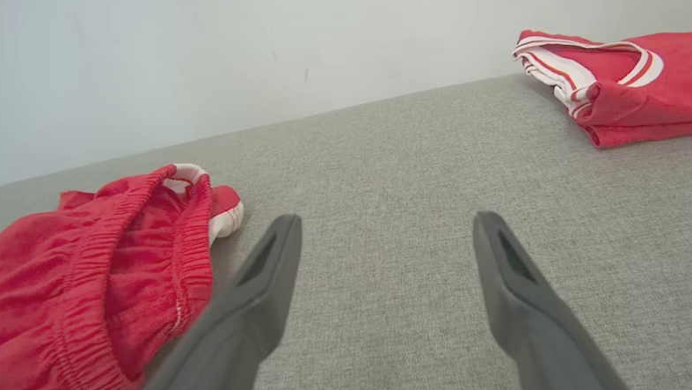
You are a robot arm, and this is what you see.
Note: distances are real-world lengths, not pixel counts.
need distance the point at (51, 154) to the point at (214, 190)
0.568 m.
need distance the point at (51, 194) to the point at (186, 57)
0.258 m.
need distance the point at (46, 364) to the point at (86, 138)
0.602 m.
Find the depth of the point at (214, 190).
0.282 m.
